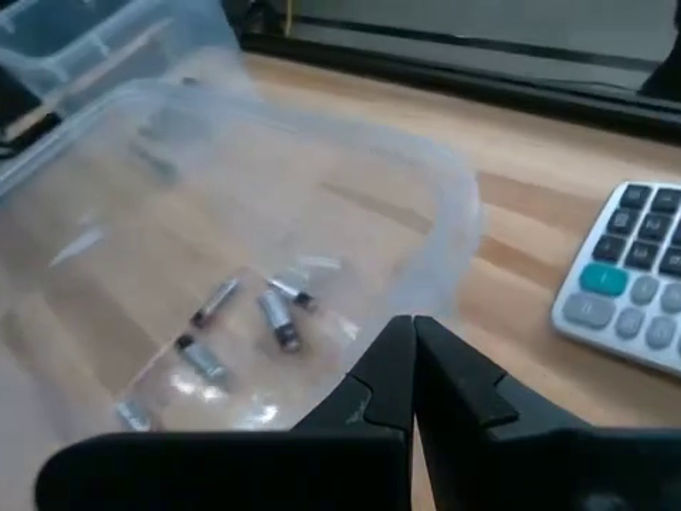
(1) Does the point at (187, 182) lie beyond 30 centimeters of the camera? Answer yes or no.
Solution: Yes
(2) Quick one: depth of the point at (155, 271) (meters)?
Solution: 0.40 meters
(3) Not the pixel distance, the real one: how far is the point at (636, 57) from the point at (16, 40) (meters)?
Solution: 1.90 meters
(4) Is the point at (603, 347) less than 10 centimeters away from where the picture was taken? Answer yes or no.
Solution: No
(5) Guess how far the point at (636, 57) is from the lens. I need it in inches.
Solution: 64 inches
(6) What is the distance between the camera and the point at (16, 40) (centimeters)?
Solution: 52 centimeters
